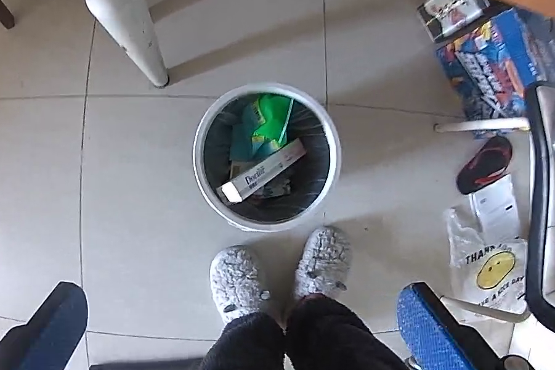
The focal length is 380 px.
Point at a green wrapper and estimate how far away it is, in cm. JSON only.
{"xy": [273, 117], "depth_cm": 60.7}
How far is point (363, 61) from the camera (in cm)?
89.3
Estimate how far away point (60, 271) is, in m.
0.84
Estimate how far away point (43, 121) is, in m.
0.85
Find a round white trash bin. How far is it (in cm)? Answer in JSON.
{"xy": [322, 188], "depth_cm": 62.1}
